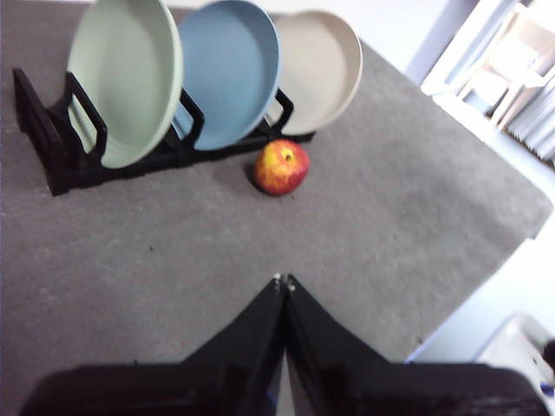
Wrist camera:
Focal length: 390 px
Question: Work out how far the apple is from the camera's viewpoint. Measure in inches.
Answer: 20.1 inches.

Question: Could you estimate how far the plate at [126, 58] is from the camera? Measure in inches.
Answer: 18.1 inches.

Question: how wide the apple is? Measure in inches.
Answer: 2.7 inches.

Question: Give me the direct distance from the apple at [282, 165] to the plate at [126, 58]. Measure in inches.
Answer: 8.7 inches.

